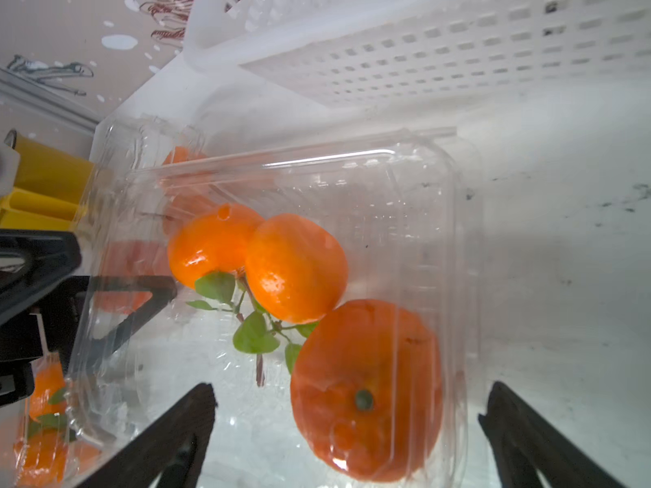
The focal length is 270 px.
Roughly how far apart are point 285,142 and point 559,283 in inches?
9.35

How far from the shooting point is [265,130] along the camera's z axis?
0.962 ft

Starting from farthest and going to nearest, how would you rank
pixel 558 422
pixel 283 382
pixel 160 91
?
pixel 160 91, pixel 283 382, pixel 558 422

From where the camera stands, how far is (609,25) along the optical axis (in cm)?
9.4

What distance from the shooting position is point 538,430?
6.7 cm

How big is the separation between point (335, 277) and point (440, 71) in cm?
12.2

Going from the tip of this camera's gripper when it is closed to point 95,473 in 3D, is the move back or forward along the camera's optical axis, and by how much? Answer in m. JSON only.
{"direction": "back", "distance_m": 0.030}

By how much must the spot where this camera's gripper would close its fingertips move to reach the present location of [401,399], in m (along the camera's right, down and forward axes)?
(0.021, 0.008, 0.011)

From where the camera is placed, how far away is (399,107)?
0.650 ft

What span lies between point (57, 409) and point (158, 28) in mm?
528

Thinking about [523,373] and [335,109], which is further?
[335,109]

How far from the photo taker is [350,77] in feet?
0.56

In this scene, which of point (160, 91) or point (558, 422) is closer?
point (558, 422)

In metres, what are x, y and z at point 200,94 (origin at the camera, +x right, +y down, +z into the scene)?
(-0.172, -0.195, 0.398)

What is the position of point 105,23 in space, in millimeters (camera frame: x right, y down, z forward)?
(-365, -344, 489)

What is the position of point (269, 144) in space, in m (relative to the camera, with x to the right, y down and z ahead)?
(-0.056, -0.095, 0.285)

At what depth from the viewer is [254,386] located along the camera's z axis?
237 mm

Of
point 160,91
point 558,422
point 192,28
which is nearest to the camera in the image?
point 558,422

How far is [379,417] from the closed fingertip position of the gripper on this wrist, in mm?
20

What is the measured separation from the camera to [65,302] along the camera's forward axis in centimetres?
19.7

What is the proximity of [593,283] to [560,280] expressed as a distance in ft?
0.04

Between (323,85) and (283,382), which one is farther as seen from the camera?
(283,382)

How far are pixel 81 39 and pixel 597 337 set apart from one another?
2.570 feet

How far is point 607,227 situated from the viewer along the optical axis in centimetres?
12.1

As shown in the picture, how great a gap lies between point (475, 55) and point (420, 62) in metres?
0.03

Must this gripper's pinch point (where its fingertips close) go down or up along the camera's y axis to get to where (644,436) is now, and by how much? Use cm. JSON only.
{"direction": "down", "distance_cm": 2.5}

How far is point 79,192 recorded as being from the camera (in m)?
0.46
